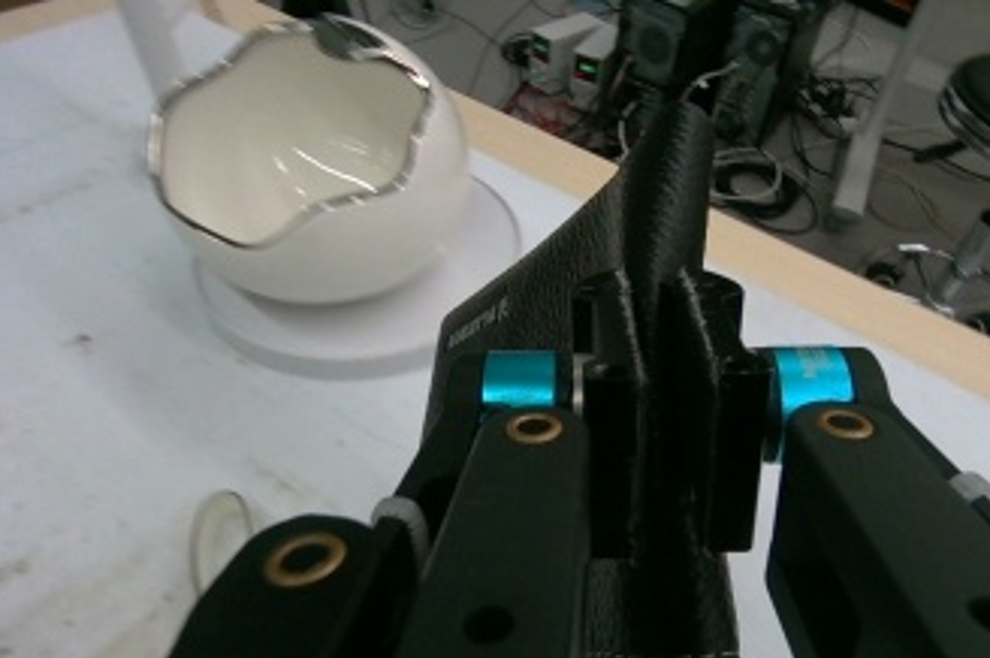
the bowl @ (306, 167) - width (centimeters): 12
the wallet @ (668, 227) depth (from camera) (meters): 0.14
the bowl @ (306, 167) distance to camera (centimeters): 31
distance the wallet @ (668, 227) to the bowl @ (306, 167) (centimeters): 24
